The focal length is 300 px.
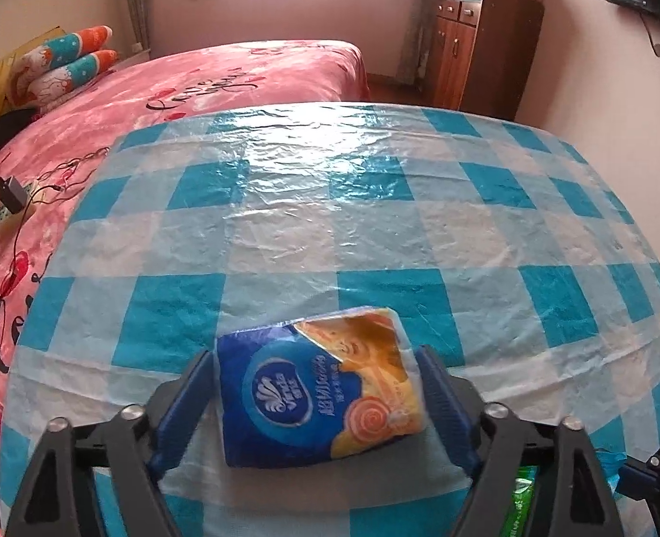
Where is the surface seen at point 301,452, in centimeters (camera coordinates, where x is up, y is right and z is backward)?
(-6.4, -0.9, -8.8)

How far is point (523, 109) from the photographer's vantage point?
1.01 meters

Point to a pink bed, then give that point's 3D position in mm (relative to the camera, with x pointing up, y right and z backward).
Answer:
(175, 99), at (415, -369, -557)

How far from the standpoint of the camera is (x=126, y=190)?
19.4cm

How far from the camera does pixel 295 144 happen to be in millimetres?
228

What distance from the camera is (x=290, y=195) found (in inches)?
7.35

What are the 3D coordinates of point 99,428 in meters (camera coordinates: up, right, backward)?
(-0.047, -0.067, -0.057)

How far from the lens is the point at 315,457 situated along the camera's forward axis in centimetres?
8.9

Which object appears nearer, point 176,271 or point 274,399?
point 274,399

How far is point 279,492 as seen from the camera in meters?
0.09

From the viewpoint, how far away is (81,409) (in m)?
0.09

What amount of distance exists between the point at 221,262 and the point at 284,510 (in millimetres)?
125

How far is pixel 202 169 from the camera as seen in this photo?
0.677 feet

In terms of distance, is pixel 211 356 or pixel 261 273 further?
pixel 261 273

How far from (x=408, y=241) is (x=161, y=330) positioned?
141 mm

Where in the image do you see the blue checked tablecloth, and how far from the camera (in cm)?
(319, 229), 16.8 cm

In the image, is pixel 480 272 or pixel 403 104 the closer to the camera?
pixel 480 272

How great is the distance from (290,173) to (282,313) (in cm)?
11.1

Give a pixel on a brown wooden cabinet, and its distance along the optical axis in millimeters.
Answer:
(477, 46), 886 millimeters

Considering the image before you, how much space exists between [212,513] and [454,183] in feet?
0.81
